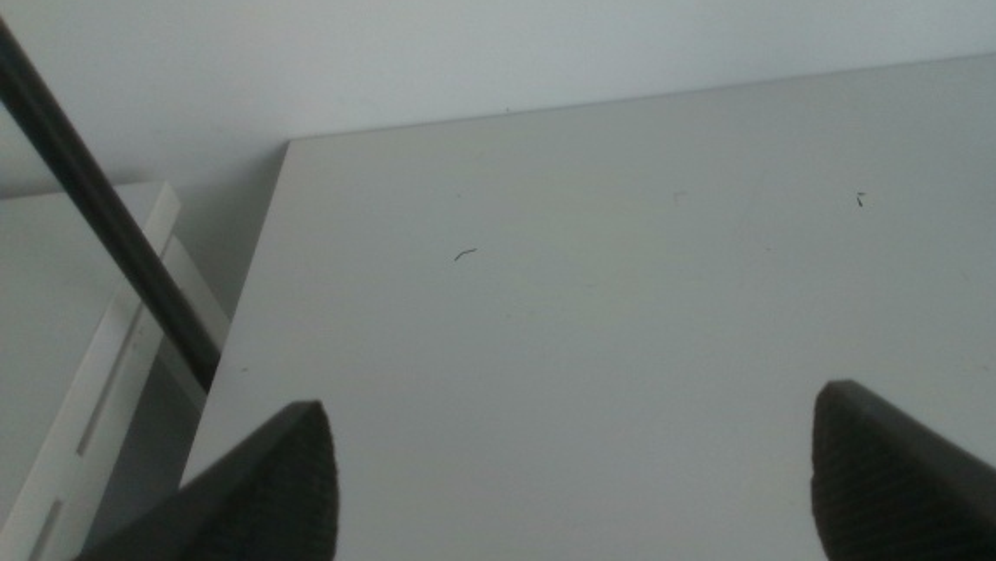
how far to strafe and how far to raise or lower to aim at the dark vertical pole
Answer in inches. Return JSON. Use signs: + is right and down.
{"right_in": -9.0, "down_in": -0.3}
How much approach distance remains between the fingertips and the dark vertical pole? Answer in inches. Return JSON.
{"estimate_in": 9.4}
